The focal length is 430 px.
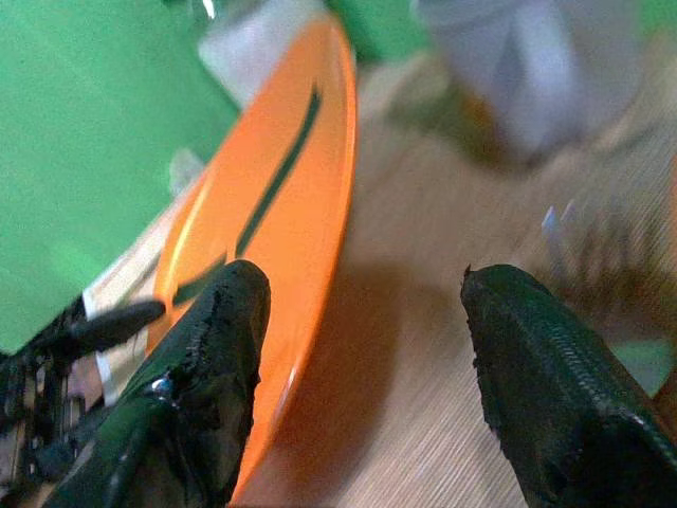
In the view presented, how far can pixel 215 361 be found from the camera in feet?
0.22

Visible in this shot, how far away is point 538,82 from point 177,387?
14.3 centimetres

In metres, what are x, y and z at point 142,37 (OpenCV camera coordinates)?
(-0.180, -0.194, 0.389)

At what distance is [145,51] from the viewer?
39.4 cm

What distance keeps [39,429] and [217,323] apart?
22.8 centimetres

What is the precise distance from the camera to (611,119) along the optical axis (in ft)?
0.54

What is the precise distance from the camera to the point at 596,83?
6.04 inches

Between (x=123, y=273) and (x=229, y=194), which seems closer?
(x=229, y=194)

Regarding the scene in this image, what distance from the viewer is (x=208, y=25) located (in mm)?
321

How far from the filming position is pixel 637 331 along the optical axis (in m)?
0.13

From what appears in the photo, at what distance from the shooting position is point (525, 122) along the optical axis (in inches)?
6.72

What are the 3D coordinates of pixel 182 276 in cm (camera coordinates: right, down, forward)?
(-10.6, 1.8, 29.0)

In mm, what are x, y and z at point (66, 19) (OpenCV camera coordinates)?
(-235, -198, 367)

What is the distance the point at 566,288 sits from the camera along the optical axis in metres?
0.15

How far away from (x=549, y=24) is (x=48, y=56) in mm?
408

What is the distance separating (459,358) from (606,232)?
68 millimetres

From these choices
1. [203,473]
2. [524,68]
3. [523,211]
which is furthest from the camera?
[523,211]

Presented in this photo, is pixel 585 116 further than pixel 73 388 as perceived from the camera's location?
No

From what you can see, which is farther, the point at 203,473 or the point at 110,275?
the point at 110,275

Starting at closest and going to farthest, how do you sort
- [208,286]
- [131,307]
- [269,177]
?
[208,286] < [269,177] < [131,307]

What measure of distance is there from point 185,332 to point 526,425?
0.06 metres

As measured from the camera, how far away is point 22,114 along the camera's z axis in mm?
382

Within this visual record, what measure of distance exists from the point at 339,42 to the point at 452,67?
50 mm
